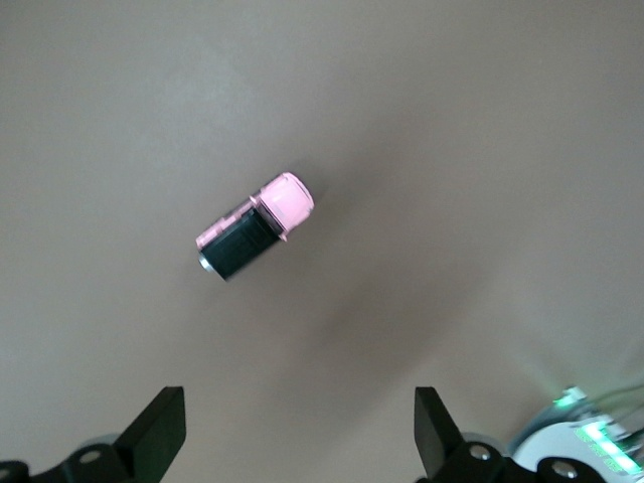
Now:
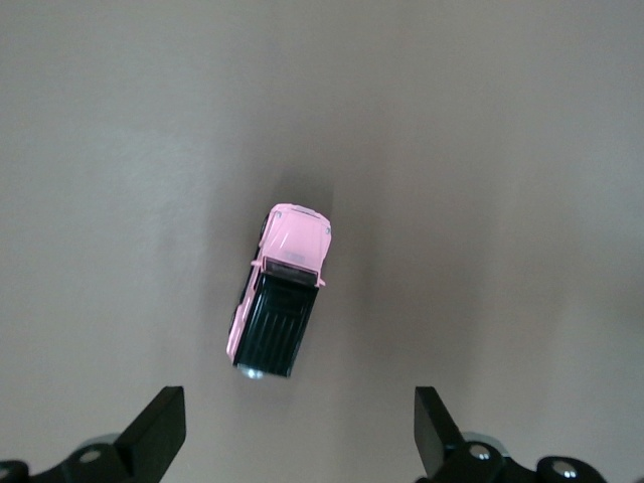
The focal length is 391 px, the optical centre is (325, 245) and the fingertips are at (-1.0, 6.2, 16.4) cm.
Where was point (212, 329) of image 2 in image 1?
[195, 222]
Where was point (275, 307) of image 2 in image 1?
[247, 233]
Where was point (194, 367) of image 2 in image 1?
[167, 240]
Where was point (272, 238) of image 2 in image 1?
[272, 192]
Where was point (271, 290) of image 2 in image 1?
[251, 221]
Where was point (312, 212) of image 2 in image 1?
[306, 192]
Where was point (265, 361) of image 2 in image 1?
[219, 262]
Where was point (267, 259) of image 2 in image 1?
[260, 201]
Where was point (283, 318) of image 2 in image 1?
[247, 243]
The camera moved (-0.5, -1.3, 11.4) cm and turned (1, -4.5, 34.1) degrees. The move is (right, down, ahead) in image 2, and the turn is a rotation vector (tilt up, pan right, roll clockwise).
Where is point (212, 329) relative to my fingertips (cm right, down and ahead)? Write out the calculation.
Match in image 1: (195, 222)
Lens distortion: small
With the camera's turn undone = (195, 222) rotated by (-1, 4.5, -34.1) degrees = (238, 295)
Disparity in y = 295 − 329 = -34 px
Pixels from centre = 295 − 245 = 50 px
Depth = (focal length × move down − pixels from centre × move ahead) ÷ disparity = (391 × (-1.3) − 50 × 11.4) ÷ (-34) = (-508.3 − 570) ÷ (-34) = -1078.3 ÷ (-34) = 31.7 cm
Right of the camera = (x − centre x) × depth ÷ focal length = (212 − 325) × 31.7 ÷ 391 = -9.2 cm
Down from the camera = (y − centre y) × depth ÷ focal length = (329 − 245) × 31.7 ÷ 391 = 6.8 cm
Offset = (right, down, depth) − fingertips = (-9.2, 6.8, 31.7) − (-1.0, 6.2, 16.4) = (-8.2, 0.6, 15.3) cm
Between the fingers? no
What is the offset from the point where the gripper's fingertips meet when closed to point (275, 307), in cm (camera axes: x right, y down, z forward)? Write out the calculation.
Match in image 1: (247, 233)
Lens distortion: small
With the camera's turn undone = (247, 233) rotated by (-1, 4.5, -34.1) degrees = (285, 276)
Disparity in y = 276 − 307 = -31 px
Pixels from centre = 276 − 245 = 31 px
Depth = (focal length × move down − pixels from centre × move ahead) ÷ disparity = (391 × (-1.3) − 31 × 11.4) ÷ (-31) = (-508.3 − 353.4) ÷ (-31) = -861.7 ÷ (-31) = 27.8 cm
Right of the camera = (x − centre x) × depth ÷ focal length = (275 − 325) × 27.8 ÷ 391 = -3.6 cm
Down from the camera = (y − centre y) × depth ÷ focal length = (307 − 245) × 27.8 ÷ 391 = 4.4 cm
Offset = (right, down, depth) − fingertips = (-3.6, 4.4, 27.8) − (-1.0, 6.2, 16.4) = (-2.6, -1.8, 11.4) cm
Between the fingers? no
